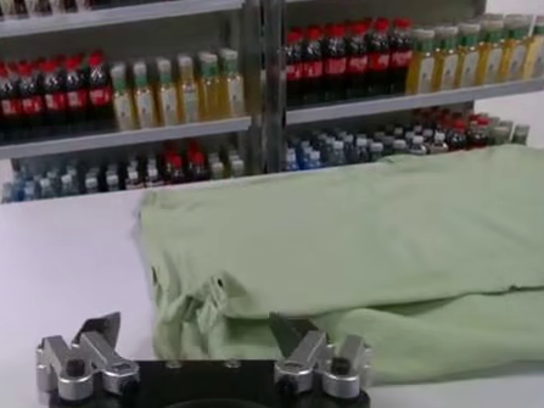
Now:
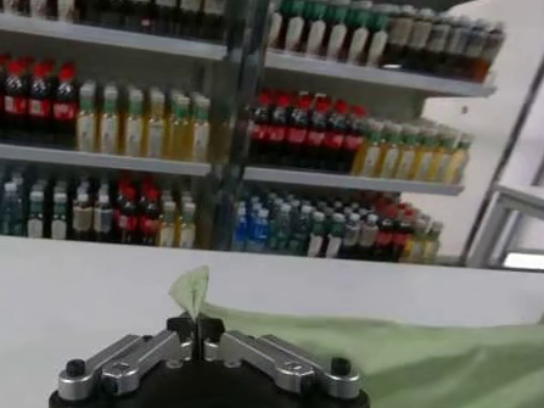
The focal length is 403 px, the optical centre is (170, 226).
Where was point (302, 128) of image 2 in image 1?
[341, 57]
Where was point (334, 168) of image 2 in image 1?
[385, 92]
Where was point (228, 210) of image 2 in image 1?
[276, 159]
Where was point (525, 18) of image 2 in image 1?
out of view
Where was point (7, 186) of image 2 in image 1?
[64, 179]
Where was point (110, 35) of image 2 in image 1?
[127, 12]
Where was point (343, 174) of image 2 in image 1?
[397, 96]
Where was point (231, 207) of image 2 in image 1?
[279, 156]
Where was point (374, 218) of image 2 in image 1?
[441, 136]
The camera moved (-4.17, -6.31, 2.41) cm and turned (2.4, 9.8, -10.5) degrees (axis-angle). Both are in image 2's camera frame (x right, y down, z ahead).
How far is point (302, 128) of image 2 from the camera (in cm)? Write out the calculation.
Same point in image 1: (341, 57)
Lens distortion: small
With the camera's turn undone = (341, 57) rotated by (-2.4, -9.8, 10.5) degrees = (287, 111)
Parallax in y = 111 - 128 = -17 px
Pixels from centre = 111 - 226 = -115 px
Depth = (focal length * move down - pixels from centre * move ahead) / parallax = (403 * (-6.31) - (-115) * 2.41) / (-17) = (-2542.93 - (-277.15)) / (-17) = -2265.78 / (-17) = 133.3 cm
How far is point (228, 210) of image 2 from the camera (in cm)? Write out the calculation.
Same point in image 1: (276, 159)
Lens distortion: small
With the camera's turn undone = (276, 159) rotated by (-2.4, -9.8, 10.5) degrees = (213, 191)
Parallax in y = 191 - 210 = -19 px
Pixels from centre = 191 - 226 = -35 px
Depth = (focal length * move down - pixels from centre * move ahead) / parallax = (403 * (-6.31) - (-35) * 2.41) / (-19) = (-2542.93 - (-84.35)) / (-19) = -2458.58 / (-19) = 129.4 cm
